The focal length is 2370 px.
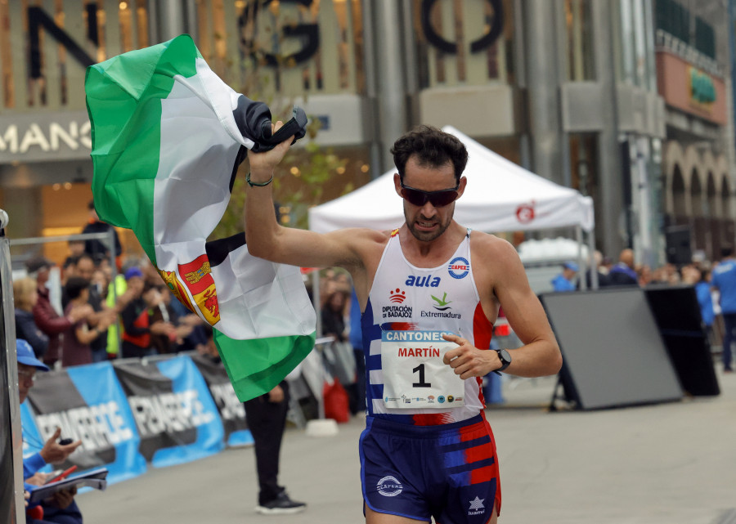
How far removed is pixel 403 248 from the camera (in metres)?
8.89

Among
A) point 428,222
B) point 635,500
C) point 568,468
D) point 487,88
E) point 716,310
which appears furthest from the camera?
point 487,88

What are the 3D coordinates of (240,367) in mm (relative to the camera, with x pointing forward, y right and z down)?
(9445, -506, 420)

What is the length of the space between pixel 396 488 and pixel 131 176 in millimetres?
1712

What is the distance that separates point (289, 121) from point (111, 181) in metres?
1.43

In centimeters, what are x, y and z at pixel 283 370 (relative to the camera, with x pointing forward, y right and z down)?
(958, -34, 44)

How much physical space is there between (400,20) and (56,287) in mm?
40819

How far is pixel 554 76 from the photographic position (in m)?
65.1

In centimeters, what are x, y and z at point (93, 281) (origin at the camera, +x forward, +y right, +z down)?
(2487, -288, 21)

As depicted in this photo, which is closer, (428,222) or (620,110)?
(428,222)

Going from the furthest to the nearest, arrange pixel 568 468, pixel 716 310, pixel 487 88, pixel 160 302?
pixel 487 88
pixel 716 310
pixel 160 302
pixel 568 468

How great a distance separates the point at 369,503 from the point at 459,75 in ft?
189

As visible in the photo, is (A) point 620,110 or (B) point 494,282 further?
(A) point 620,110

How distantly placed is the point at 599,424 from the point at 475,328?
18.3 m

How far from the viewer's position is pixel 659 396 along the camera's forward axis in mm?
30297

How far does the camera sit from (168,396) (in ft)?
80.3

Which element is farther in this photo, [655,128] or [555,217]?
[655,128]

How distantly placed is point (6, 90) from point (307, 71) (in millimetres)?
8306

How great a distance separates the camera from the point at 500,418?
2955 centimetres

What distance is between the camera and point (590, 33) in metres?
67.5

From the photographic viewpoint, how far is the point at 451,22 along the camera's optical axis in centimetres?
6619

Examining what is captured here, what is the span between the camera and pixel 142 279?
982 inches

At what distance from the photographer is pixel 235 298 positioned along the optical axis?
31.1ft
